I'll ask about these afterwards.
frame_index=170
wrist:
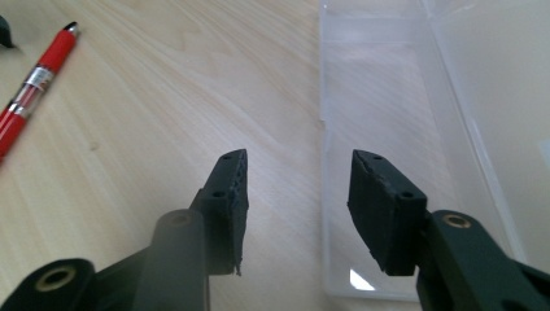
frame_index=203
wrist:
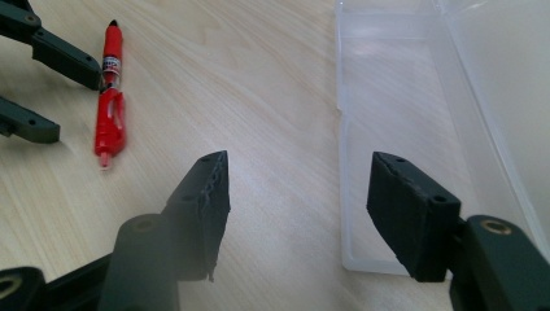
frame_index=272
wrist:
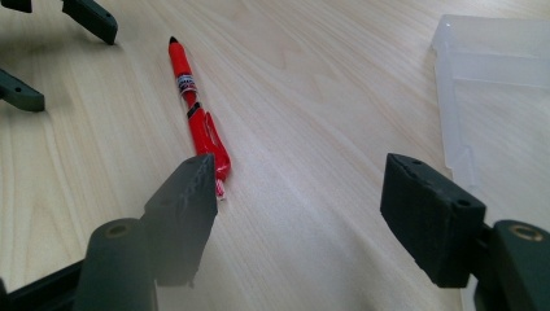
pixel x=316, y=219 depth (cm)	13.3
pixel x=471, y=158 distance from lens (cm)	12.7
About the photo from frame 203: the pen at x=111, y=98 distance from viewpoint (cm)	17.3
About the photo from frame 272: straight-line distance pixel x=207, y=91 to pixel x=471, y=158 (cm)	15.5
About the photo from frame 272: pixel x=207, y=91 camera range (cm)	18.9
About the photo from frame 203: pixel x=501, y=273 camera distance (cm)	5.2
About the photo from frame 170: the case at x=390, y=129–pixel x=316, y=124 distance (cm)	4.3
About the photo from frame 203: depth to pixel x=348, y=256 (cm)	12.6
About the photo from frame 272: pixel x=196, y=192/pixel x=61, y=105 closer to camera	pixel x=196, y=192
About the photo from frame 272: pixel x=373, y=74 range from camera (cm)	18.9
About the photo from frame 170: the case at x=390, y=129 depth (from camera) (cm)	16.3
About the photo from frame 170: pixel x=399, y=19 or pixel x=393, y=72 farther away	pixel x=399, y=19
